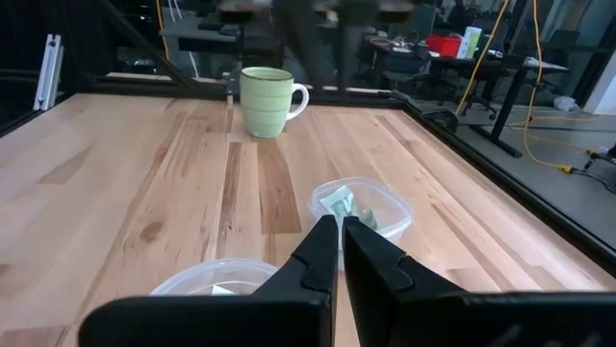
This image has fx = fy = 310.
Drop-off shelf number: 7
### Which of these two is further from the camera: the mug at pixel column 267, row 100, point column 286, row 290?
I'd go with the mug at pixel column 267, row 100.

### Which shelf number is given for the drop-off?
Shelf 7

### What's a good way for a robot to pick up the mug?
Grip it gently by its handle or around its sides, keeping it upright in case there's something inside.

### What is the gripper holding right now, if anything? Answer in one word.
Nothing

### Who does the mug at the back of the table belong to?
Can't tell from the photo.

